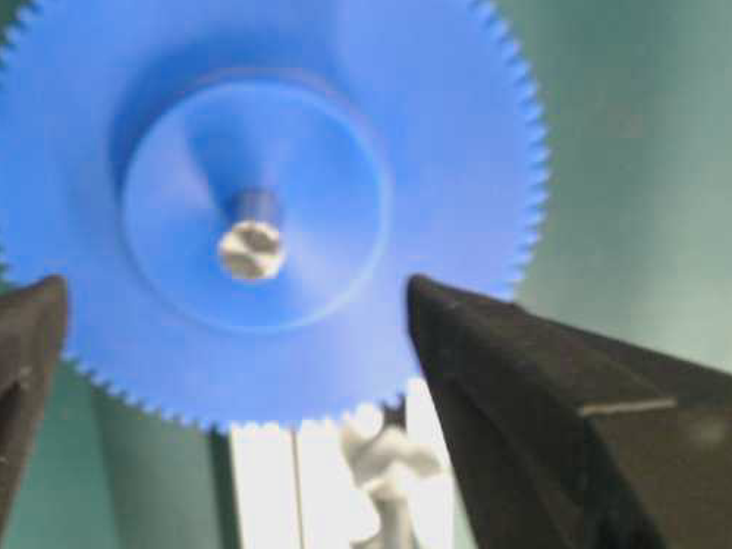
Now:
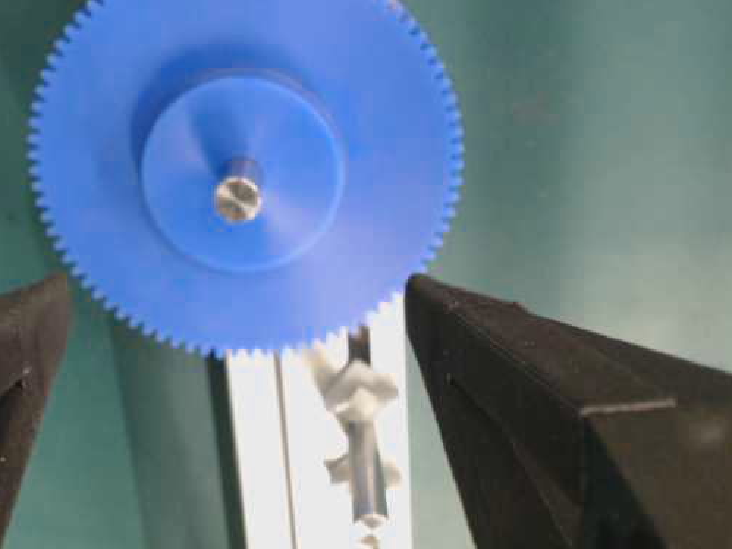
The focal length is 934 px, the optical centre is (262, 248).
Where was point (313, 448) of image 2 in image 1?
[334, 523]
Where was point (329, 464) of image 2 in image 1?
[355, 546]
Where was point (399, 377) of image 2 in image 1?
[441, 448]
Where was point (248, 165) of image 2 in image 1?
[265, 201]
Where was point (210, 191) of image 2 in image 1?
[214, 238]
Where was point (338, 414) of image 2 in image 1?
[368, 491]
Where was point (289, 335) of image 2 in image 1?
[312, 410]
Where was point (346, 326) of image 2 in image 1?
[383, 396]
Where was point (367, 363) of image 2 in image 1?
[403, 431]
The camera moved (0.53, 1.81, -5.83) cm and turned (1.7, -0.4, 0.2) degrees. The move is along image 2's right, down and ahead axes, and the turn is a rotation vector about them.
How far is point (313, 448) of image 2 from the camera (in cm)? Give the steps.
In image 1: (334, 523)
Lens distortion: small
With the camera's turn undone = (334, 523) rotated by (-1.7, 0.4, -0.2) degrees = (342, 553)
Shift in y = 553 - 448 = 105 px
Pixels from centre = 553 - 248 = 305 px
Depth = (focal length * move down - pixels from centre * move ahead) / shift = (934 * 1.81 - 305 * (-5.83)) / 105 = (1690.54 - (-1778.15)) / 105 = 3468.69 / 105 = 33.0 cm
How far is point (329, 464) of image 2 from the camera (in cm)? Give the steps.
In image 1: (355, 546)
Lens distortion: small
With the camera's turn undone = (355, 546) rotated by (-1.7, 0.4, -0.2) degrees = (364, 577)
Shift in y = 577 - 464 = 113 px
Pixels from centre = 577 - 248 = 329 px
Depth = (focal length * move down - pixels from centre * move ahead) / shift = (934 * 1.81 - 329 * (-5.83)) / 113 = (1690.54 - (-1918.07)) / 113 = 3608.61 / 113 = 31.9 cm
